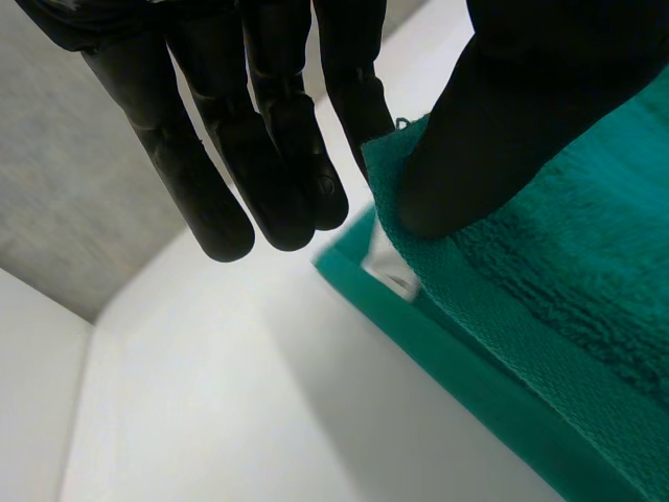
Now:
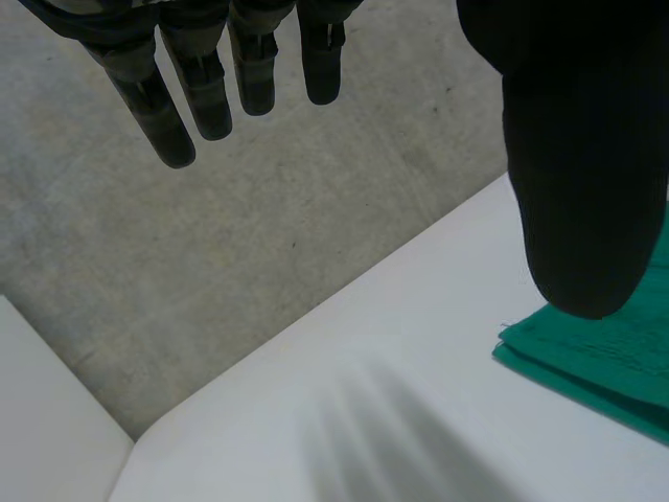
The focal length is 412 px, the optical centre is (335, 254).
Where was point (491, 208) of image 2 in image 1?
[437, 25]
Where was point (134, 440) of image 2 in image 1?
[91, 323]
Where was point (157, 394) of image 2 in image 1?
[104, 274]
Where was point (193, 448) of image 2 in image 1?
[161, 311]
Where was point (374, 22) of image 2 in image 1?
out of view
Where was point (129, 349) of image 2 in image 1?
[57, 231]
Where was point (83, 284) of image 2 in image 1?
out of view
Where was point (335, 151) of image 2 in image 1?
out of view
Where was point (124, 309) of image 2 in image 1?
[38, 185]
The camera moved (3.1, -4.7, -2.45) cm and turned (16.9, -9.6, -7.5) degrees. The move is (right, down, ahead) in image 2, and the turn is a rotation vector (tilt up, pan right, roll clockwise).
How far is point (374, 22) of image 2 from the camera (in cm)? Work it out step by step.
Match in image 1: out of view, so can't triangulate
Depth ≈ 61.8 cm
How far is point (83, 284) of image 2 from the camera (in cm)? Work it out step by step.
Match in image 1: out of view, so can't triangulate
Depth ≈ 56.7 cm
